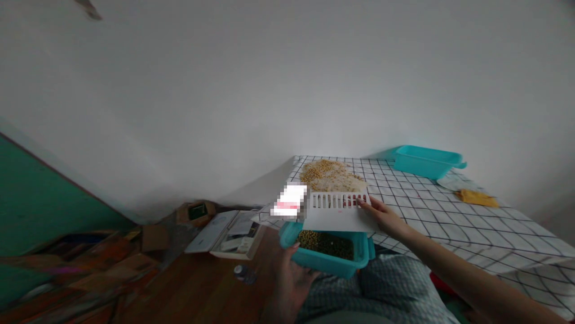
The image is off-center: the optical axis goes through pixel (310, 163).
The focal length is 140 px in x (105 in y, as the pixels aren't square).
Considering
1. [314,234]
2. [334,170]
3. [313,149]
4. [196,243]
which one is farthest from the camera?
[196,243]

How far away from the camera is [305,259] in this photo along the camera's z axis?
0.354 metres

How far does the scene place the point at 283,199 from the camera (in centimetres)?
43.6

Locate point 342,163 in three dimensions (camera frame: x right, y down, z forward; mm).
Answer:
(142, 2, 640)

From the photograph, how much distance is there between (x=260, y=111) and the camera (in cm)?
77.8

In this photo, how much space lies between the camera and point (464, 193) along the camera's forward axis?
0.433 metres

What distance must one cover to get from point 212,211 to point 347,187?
121.3cm

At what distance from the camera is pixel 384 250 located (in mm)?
475

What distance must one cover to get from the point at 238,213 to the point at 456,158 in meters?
1.308

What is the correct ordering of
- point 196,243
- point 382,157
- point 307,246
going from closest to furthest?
point 307,246 → point 382,157 → point 196,243

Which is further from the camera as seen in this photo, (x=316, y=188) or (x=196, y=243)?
(x=196, y=243)

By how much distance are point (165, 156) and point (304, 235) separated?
1.237 metres

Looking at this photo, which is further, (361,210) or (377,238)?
(377,238)

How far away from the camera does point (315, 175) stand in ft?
1.714

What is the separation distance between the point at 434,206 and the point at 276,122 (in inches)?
31.43

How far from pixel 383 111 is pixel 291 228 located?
2.284ft

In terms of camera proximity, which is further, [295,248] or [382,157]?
[382,157]

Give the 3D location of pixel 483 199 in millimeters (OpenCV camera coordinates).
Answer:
(501, 139, 413)

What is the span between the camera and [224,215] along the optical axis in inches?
42.76

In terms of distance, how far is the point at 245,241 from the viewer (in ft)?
2.869

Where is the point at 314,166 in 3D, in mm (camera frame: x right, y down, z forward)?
(12, 16, 600)

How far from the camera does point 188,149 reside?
978 millimetres

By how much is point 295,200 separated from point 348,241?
21.5 cm
